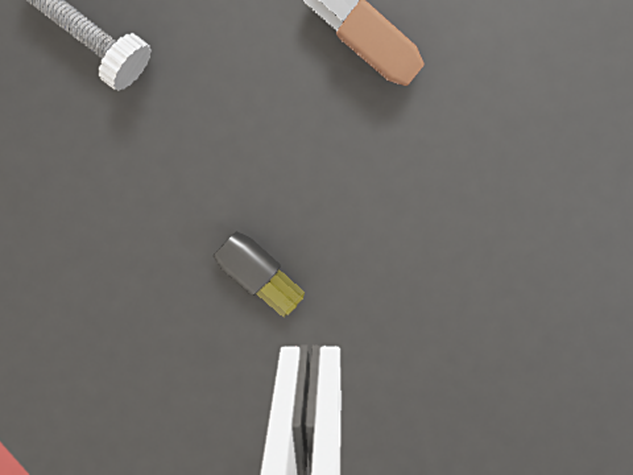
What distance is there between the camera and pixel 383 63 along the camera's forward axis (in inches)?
6.36

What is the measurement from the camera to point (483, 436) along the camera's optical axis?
0.715ft

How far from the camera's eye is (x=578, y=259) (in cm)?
18.9

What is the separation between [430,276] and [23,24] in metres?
0.177

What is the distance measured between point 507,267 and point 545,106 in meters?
0.064

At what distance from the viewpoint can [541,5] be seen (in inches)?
6.43

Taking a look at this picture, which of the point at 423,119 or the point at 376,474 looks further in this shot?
the point at 376,474

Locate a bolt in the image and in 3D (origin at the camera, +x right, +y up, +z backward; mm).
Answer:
(115, 56), at (-65, 59, -164)

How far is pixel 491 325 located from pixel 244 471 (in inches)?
5.31

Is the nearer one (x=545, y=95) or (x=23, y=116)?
(x=545, y=95)

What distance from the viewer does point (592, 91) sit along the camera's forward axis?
17.0cm

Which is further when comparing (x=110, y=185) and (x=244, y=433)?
(x=244, y=433)

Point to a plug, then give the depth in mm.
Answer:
(257,273), 190 mm

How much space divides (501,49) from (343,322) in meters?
0.122

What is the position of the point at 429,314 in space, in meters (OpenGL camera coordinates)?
(0.048, -0.033, -0.202)

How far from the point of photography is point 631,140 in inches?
6.83

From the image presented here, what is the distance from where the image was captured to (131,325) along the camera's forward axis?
215 mm

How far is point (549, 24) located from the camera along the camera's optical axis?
0.165 m

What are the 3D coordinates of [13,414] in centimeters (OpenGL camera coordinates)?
(-13.8, -8.1, -23.5)
